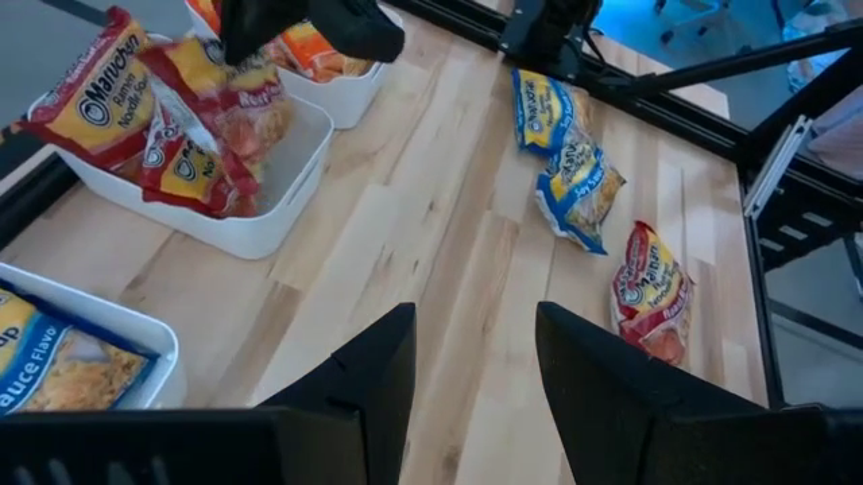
- camera depth of the blue packet at (544, 96): 57.0 centimeters.
- the blue packet at (544, 96) real width: 7.6 centimeters.
- viewer distance to the propped orange packet at (225, 101): 29.8 centimeters.
- spatial distance the propped orange packet at (225, 101) to the blue packet at (544, 96): 40.7 centimeters.
